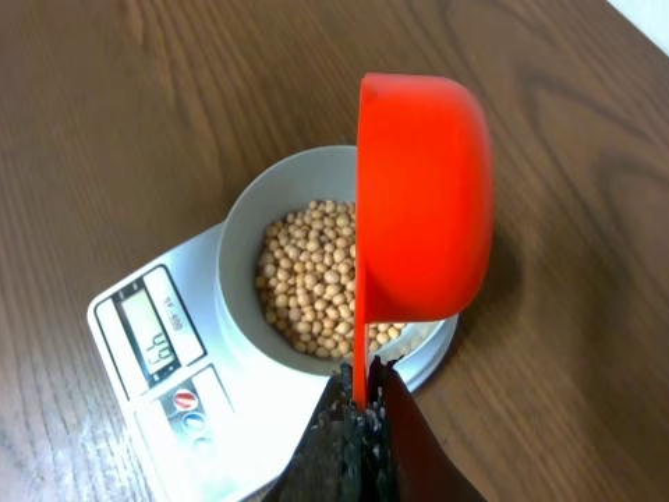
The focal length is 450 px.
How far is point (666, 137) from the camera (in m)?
0.328
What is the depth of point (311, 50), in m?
0.368
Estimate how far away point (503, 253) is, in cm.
30.4
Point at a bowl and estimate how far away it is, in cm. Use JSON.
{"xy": [314, 176], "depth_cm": 25.0}
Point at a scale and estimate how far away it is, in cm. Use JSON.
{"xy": [218, 405], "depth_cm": 26.0}
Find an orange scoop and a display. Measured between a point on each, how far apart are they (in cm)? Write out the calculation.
Orange scoop: pixel (425, 154), depth ~ 9.1 cm
Display: pixel (155, 349), depth ~ 27.5 cm
Offset in the image plane ~ 15.7 cm
Depth offset = 27.5 - 9.1 = 18.4 cm
Total distance = sqrt(offset in the image plane**2 + depth offset**2) = sqrt(15.7**2 + 18.4**2) = 24.2 cm
